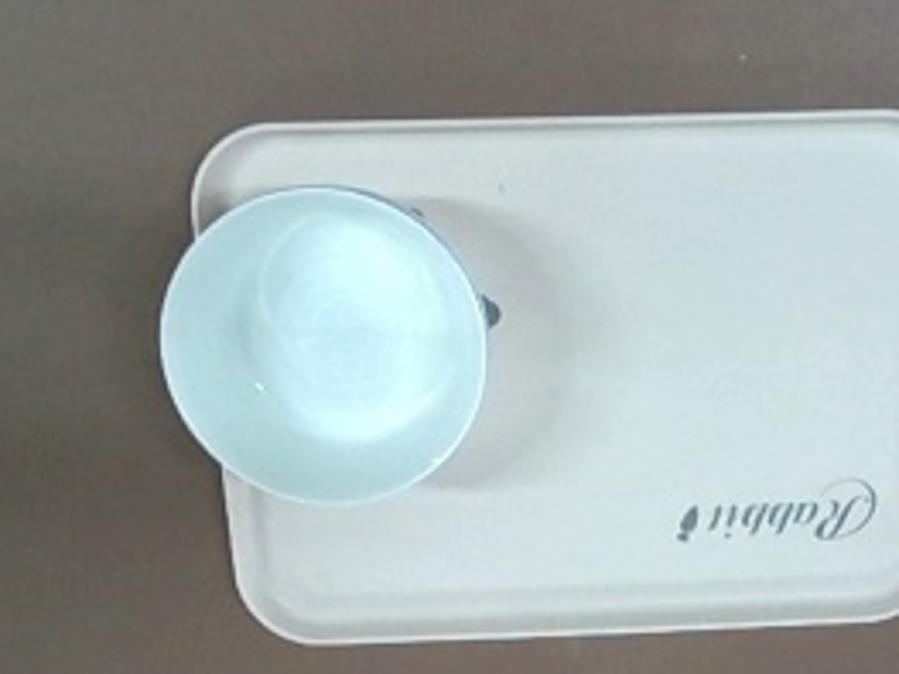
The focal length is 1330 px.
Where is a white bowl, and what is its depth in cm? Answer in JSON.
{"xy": [326, 323], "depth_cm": 52.6}
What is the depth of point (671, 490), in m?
0.57
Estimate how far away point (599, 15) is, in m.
0.51
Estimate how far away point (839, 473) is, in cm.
57.3
